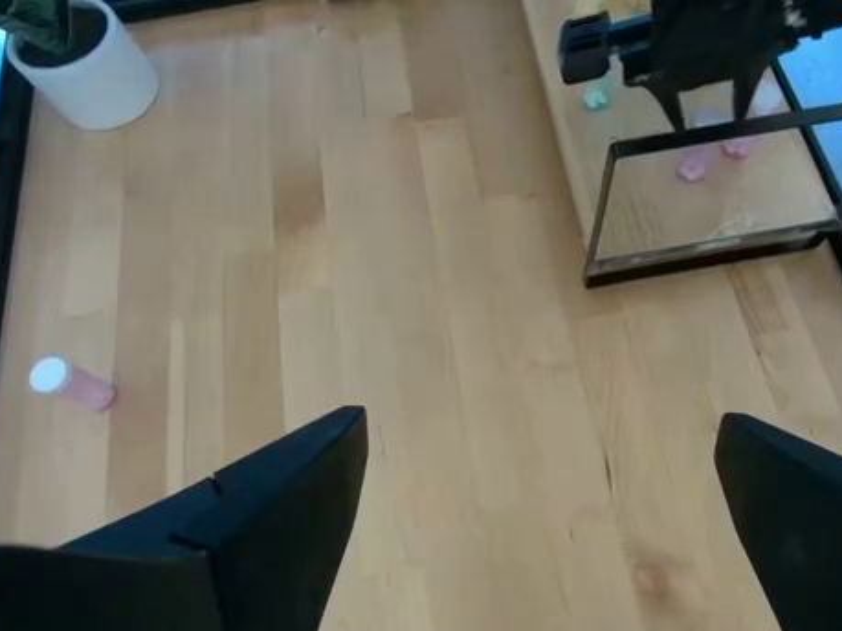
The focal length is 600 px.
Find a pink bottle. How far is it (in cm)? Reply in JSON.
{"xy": [57, 378], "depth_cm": 42.3}
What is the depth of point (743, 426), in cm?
9.6
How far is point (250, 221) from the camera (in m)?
0.540
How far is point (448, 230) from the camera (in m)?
0.526
